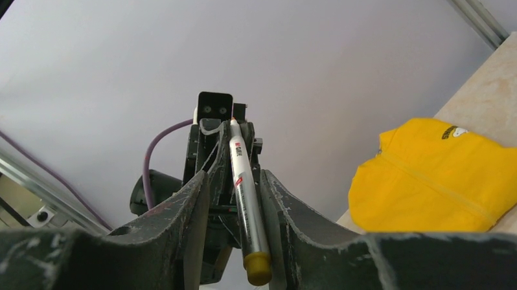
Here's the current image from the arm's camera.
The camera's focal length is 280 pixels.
The lateral move that lines the hand up with the marker is 0.9 cm to the right.
